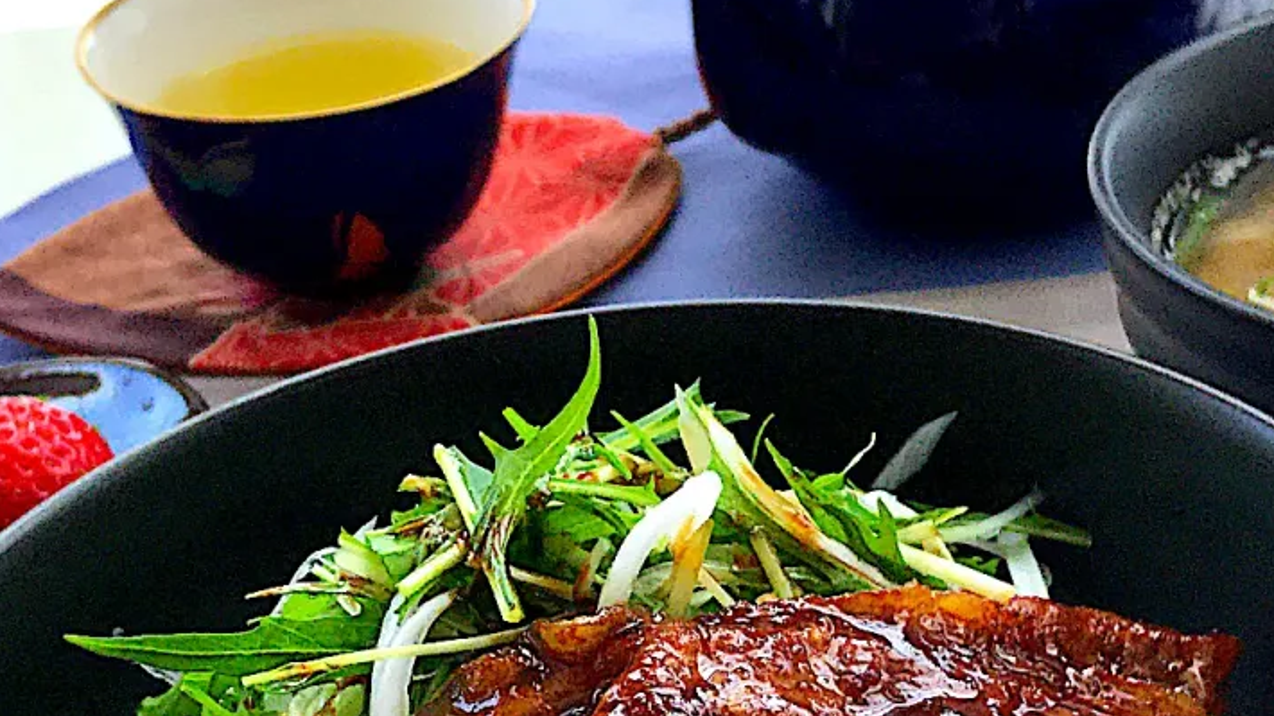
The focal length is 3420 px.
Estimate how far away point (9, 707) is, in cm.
51.6
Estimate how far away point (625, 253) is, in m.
0.695
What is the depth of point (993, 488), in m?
0.541
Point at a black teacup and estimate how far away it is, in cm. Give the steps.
Location: (338, 148)
Opposite edges: (121, 115), (506, 79)
Apparent size = √((506 − 121)² + (115 − 79)²) = 387 px
True size ≈ 7.8 cm
Distance from the camera = focal length × true size ÷ apparent size = 3420 × 7.8 ÷ 387 = 68.9 cm
